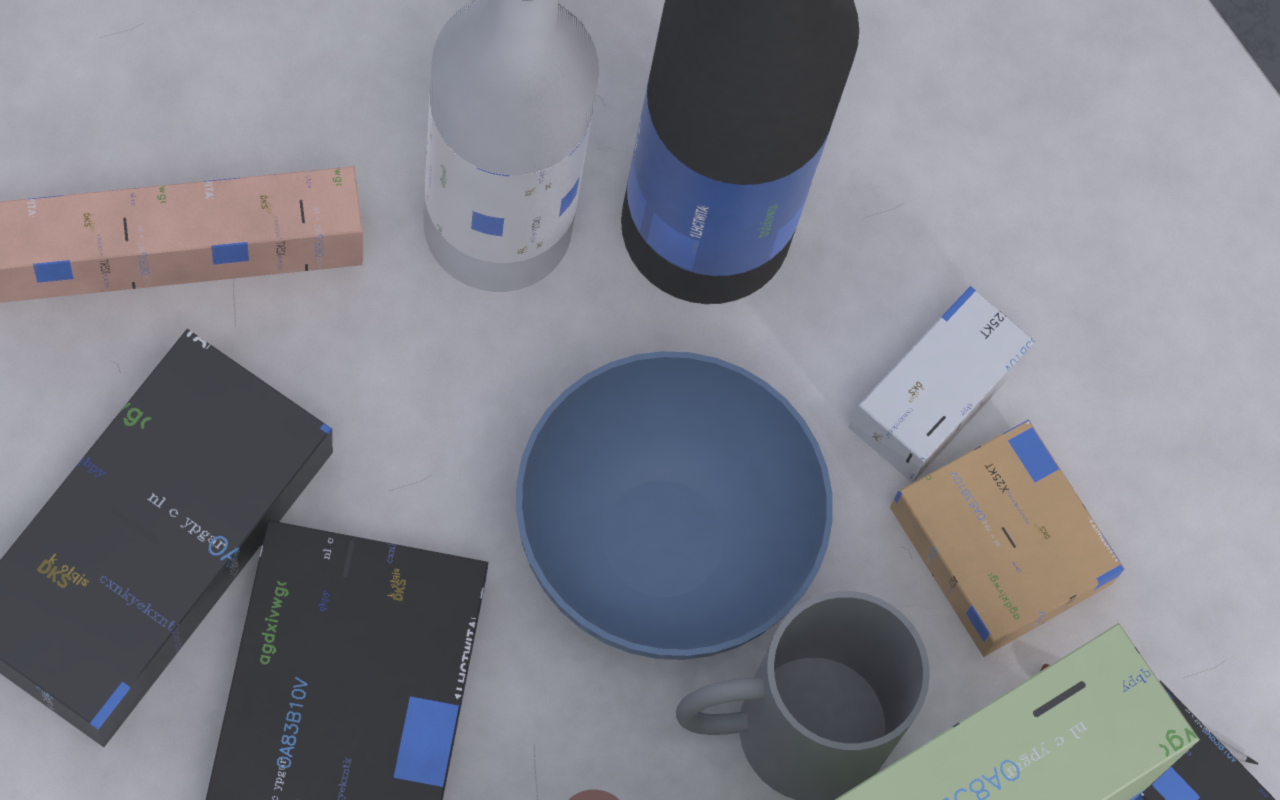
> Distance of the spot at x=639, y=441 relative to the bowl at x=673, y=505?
about 0.04 metres
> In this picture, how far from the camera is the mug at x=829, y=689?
about 1.56 metres
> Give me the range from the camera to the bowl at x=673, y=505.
about 1.59 metres
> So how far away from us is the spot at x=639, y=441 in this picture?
about 1.59 metres
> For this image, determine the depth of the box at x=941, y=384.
about 1.58 metres
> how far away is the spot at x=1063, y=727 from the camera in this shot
about 1.26 metres
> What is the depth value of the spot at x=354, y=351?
about 1.60 metres
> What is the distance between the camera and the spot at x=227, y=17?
about 1.66 metres
